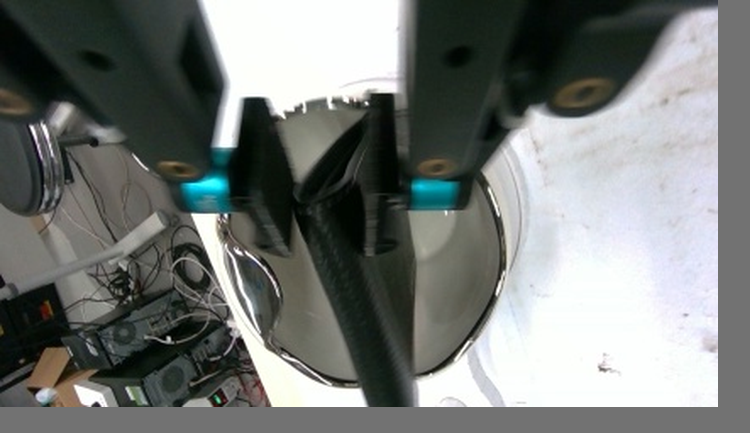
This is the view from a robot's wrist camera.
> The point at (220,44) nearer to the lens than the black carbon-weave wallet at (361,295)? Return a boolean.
False
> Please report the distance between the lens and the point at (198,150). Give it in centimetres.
Around 6.9 cm.
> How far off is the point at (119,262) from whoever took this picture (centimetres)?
It's about 161.9 cm away.
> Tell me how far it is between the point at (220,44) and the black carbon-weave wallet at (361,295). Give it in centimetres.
About 24.2 cm.
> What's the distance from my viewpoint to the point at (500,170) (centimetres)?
It's 19.3 cm away.
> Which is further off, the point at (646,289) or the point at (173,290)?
Farther: the point at (173,290)
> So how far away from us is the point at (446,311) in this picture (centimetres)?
Somewhere near 18.0 cm.
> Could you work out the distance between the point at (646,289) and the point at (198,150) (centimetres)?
Close to 22.1 cm.
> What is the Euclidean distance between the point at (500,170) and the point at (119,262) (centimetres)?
Around 184.5 cm, point to point.
